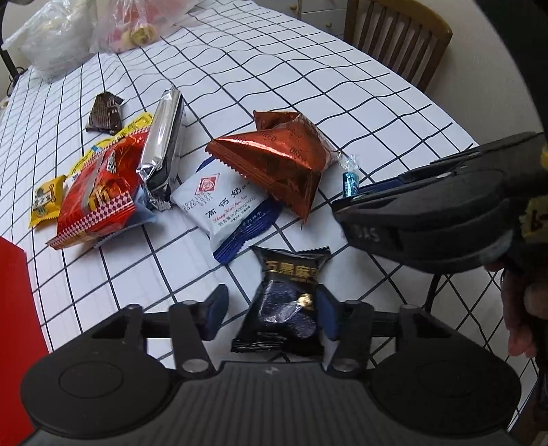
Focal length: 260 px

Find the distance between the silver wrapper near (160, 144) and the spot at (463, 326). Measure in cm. 28.5 cm.
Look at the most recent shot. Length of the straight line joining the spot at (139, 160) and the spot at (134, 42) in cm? 38.6 cm.
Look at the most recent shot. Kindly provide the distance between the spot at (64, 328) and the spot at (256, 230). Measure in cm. 19.6 cm.
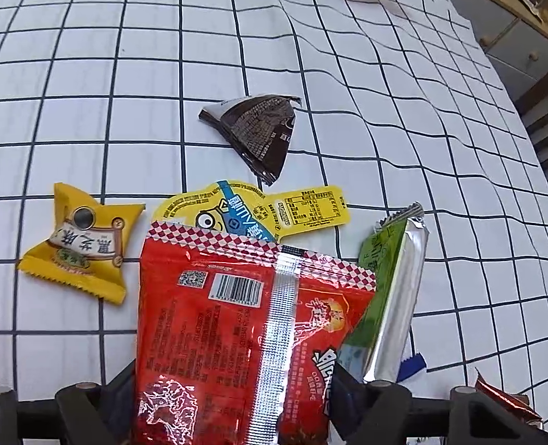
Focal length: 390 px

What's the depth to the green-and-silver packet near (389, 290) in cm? 19.0 cm.
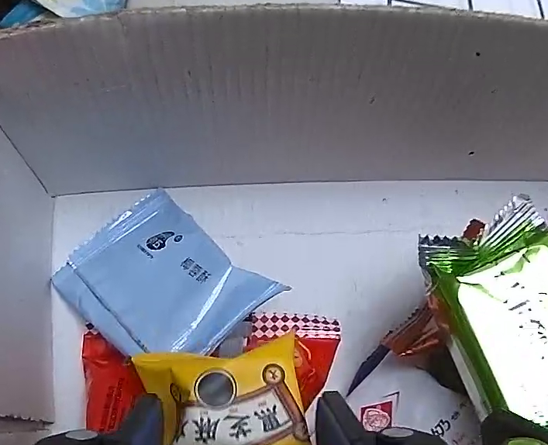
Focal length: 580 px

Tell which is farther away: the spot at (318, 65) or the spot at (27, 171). The spot at (27, 171).
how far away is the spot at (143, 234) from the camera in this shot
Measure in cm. 22.3 cm.
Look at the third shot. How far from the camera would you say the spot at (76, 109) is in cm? 18.6 cm.
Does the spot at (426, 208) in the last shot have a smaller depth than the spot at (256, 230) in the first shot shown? No.
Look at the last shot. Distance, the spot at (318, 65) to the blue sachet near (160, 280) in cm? 9.3 cm.
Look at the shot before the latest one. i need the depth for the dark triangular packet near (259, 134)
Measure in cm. 23.2 cm.
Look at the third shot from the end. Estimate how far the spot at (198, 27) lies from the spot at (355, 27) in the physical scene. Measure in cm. 76.3 cm.
